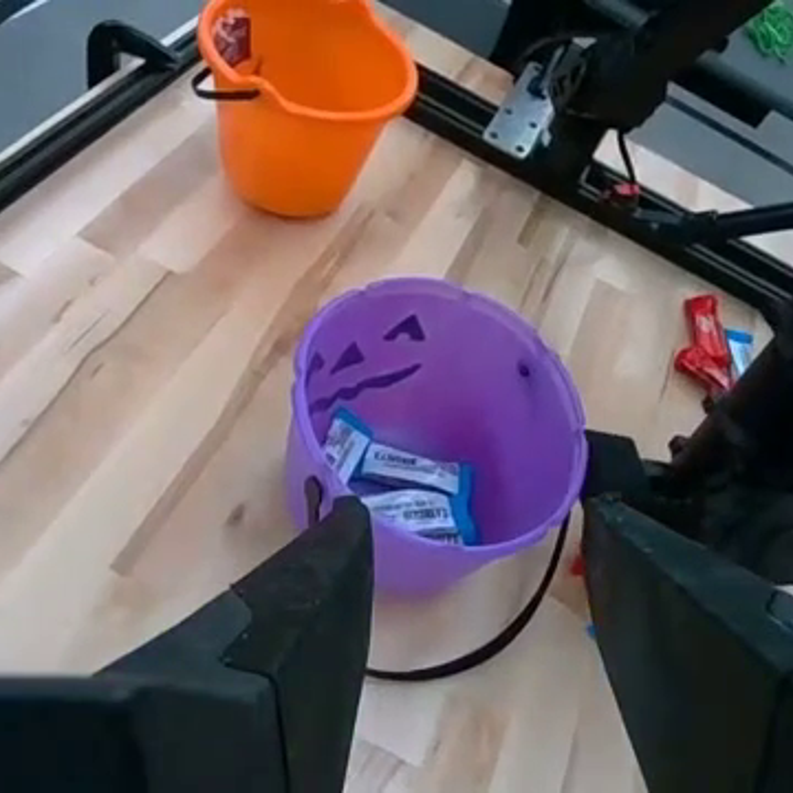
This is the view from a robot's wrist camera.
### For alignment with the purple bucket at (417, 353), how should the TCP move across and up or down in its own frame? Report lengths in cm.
To line the gripper up with the purple bucket at (417, 353) in its own frame, it should move 1.0 cm left and 7.9 cm down.

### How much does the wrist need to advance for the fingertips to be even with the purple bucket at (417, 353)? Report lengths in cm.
I'd say 37.4 cm.

